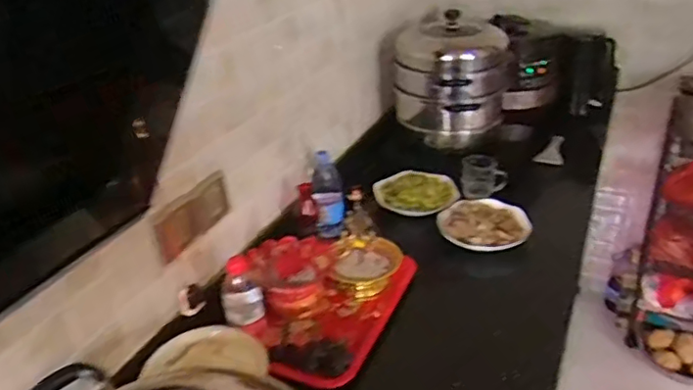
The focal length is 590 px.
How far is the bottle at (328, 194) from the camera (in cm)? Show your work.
Endpoints: (322, 150), (333, 238)
Physical size ≈ 20.1 cm
Apparent size = √((333 − 322)² + (238 − 150)²) = 89 px
Depth = focal length × physical size / apparent size = 590 × 20.1 / 89 = 133.2 cm
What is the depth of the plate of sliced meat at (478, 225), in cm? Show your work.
Endpoints: (436, 225), (532, 225)
Physical size ≈ 21.2 cm
Apparent size = 532 − 436 = 96 px
Depth = focal length × physical size / apparent size = 590 × 21.2 / 96 = 130.3 cm
